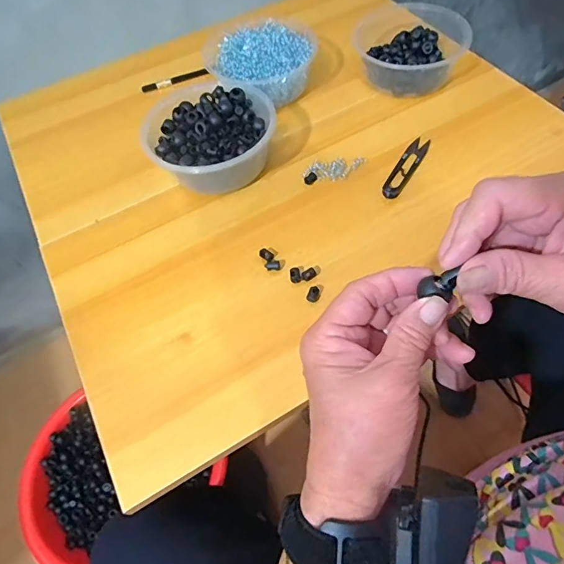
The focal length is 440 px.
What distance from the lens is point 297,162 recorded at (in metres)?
0.498

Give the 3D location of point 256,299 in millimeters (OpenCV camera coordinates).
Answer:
(-22, 17, 411)

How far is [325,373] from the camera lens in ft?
0.700

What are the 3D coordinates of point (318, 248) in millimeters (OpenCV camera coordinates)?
(37, -33, 433)

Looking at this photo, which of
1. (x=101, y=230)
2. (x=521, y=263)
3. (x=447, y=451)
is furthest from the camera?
(x=447, y=451)

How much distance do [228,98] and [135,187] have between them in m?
0.146

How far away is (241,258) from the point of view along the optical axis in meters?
0.436

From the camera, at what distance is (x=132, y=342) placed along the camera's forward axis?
1.302 feet

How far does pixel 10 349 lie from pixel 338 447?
3.192ft

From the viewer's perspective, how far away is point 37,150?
1.776 ft

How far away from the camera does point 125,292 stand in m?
0.431

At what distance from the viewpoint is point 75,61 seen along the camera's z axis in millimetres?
629

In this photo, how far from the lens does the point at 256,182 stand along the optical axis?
48.4cm

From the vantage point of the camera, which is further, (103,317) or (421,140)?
(421,140)

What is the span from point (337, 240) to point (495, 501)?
0.258 m

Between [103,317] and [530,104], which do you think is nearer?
[103,317]

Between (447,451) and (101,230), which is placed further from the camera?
(447,451)

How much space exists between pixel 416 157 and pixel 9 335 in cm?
86.4

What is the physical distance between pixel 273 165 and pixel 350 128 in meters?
0.104

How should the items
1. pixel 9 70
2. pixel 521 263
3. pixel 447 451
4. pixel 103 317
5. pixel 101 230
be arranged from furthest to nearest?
1. pixel 447 451
2. pixel 9 70
3. pixel 101 230
4. pixel 103 317
5. pixel 521 263

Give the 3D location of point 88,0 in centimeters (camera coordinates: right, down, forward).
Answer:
(-24.9, -36.5, 58.8)

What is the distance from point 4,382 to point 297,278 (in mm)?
823

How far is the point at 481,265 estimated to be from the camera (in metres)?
0.200
